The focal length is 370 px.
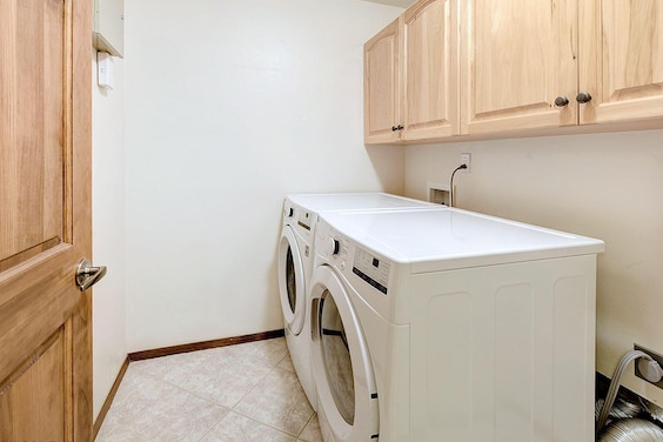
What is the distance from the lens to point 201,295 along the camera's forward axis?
92.6 inches

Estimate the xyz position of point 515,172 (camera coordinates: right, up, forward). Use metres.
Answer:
(0.85, 0.23, 1.71)

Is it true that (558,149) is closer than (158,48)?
Yes

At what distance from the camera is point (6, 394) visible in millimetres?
661

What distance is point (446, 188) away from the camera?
226cm

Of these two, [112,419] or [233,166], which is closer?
[112,419]

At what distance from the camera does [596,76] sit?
103 cm

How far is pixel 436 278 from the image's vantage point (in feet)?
2.98

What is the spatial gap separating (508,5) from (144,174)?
199cm

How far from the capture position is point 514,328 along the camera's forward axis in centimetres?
99

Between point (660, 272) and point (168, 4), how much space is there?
262 cm

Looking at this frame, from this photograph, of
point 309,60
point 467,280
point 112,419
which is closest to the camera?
point 467,280

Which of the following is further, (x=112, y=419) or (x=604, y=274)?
(x=112, y=419)

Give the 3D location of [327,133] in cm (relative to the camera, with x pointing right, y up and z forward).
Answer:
(-3, 60, 254)

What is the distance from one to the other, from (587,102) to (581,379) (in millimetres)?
807

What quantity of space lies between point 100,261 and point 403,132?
5.49 ft

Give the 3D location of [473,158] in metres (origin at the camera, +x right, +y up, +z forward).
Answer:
(0.77, 0.34, 2.00)

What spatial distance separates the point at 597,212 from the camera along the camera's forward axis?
1.32m

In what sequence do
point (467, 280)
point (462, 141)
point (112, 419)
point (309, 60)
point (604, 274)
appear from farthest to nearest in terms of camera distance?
1. point (309, 60)
2. point (462, 141)
3. point (112, 419)
4. point (604, 274)
5. point (467, 280)

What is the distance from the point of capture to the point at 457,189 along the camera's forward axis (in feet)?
7.02

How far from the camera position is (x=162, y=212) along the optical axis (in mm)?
2222

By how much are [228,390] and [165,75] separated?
1806 mm

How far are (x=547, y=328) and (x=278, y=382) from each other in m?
1.43
